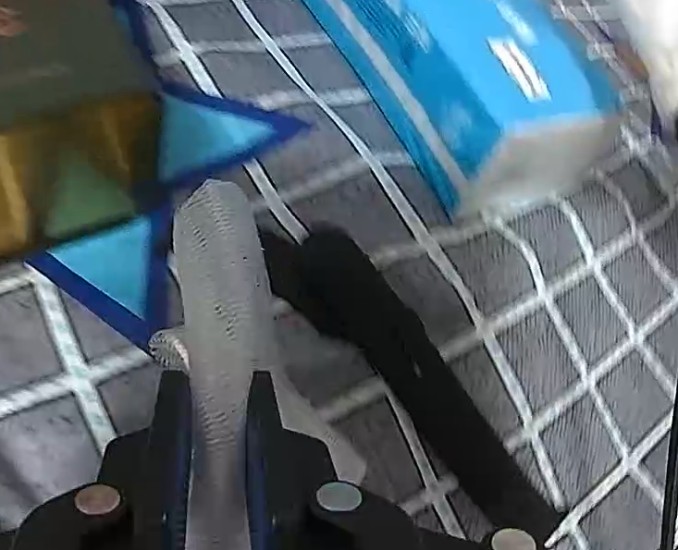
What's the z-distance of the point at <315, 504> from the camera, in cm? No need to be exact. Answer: 8 centimetres
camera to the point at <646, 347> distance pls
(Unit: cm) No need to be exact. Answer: 23 centimetres
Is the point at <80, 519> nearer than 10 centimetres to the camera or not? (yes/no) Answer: yes
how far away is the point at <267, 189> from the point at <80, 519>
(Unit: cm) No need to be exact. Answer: 15 centimetres
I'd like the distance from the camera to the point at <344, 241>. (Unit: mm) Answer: 191 millimetres
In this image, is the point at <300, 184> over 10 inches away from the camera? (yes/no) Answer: no
